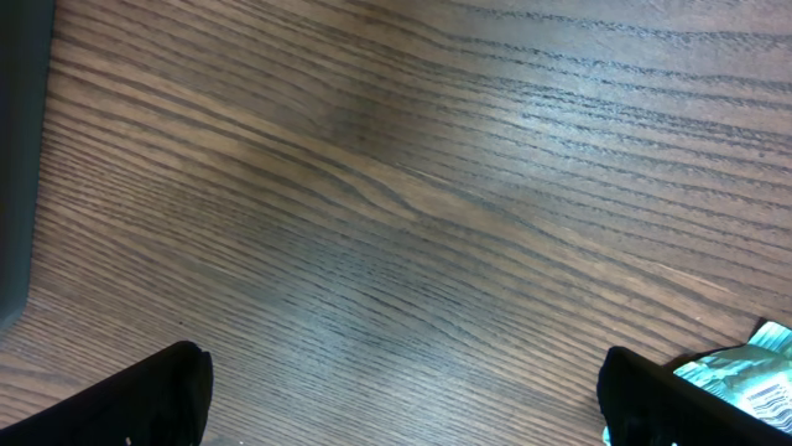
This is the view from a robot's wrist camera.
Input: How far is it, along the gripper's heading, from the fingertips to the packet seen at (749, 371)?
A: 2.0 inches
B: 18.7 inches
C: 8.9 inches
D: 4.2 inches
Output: A
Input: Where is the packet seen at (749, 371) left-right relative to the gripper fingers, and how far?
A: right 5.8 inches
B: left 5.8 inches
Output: A
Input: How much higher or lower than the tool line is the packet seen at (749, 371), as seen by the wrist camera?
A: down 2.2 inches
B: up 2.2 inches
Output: A
